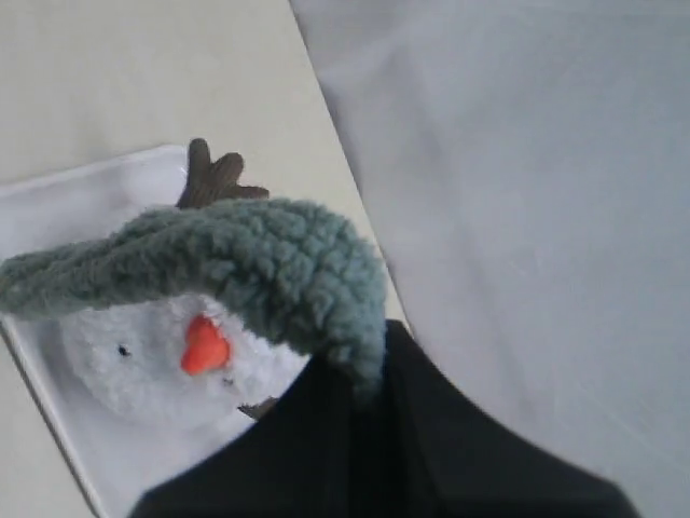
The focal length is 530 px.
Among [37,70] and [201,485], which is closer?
[201,485]

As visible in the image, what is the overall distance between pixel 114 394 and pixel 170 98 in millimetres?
288

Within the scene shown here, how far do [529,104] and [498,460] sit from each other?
49.9cm

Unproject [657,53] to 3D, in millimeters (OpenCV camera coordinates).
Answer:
(252, -149, 431)

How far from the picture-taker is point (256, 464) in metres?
0.06

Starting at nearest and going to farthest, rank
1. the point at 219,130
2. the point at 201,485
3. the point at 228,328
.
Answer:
the point at 201,485
the point at 228,328
the point at 219,130

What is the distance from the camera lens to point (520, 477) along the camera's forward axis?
0.06 meters

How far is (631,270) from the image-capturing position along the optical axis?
510 millimetres

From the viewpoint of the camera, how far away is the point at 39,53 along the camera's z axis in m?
0.42

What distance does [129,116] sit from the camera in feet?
1.52

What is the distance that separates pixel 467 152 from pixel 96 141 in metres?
0.36

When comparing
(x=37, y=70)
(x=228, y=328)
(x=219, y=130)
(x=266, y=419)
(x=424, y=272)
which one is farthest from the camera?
(x=424, y=272)

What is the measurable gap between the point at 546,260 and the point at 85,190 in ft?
1.44

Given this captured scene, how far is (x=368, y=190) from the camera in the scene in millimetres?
667

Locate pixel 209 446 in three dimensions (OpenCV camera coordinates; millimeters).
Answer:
(-113, 174, 450)

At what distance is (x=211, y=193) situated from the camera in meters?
0.35

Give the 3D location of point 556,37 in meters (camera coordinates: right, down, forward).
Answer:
(0.188, -0.178, 0.474)

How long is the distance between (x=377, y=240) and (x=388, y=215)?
40mm

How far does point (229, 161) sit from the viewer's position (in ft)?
1.21

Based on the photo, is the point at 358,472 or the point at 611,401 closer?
the point at 358,472

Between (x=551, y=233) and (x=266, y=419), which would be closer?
(x=266, y=419)

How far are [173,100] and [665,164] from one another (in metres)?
0.44

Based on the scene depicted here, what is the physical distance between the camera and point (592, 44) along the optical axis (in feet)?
1.51
